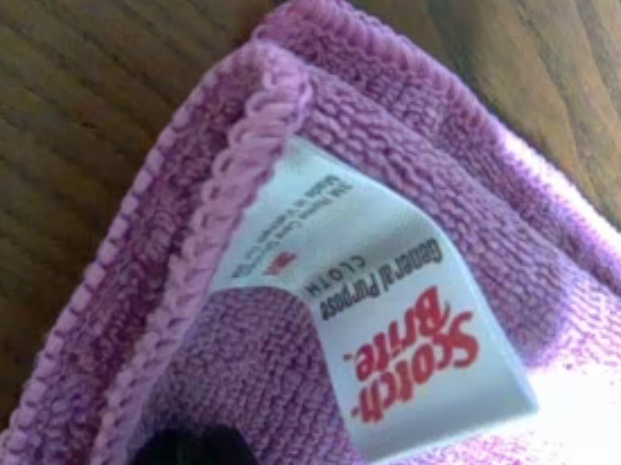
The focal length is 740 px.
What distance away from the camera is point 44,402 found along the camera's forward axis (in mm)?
77

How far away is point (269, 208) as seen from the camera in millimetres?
87

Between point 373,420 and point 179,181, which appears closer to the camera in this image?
point 179,181

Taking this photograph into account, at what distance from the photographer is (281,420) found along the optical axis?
0.102 metres

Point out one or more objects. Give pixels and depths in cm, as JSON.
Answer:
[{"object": "cloth", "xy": [538, 452], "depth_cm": 14.5}, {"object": "white tag", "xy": [378, 314], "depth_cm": 9.9}]

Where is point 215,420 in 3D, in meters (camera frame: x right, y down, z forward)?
(-0.013, 0.024, 0.094)

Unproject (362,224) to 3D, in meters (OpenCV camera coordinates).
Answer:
(0.006, -0.001, 0.094)

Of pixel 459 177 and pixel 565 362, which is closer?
pixel 459 177

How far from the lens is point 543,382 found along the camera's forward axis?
0.137 m

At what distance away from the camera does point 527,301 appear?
0.408 ft

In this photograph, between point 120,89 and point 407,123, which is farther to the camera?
point 407,123

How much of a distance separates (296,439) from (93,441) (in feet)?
0.108

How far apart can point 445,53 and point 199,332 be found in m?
0.057

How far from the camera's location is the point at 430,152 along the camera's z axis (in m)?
0.104

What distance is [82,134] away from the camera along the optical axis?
79 millimetres

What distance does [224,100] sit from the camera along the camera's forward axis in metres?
0.082

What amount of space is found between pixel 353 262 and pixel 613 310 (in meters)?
0.067

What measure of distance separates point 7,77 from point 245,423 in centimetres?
5.4
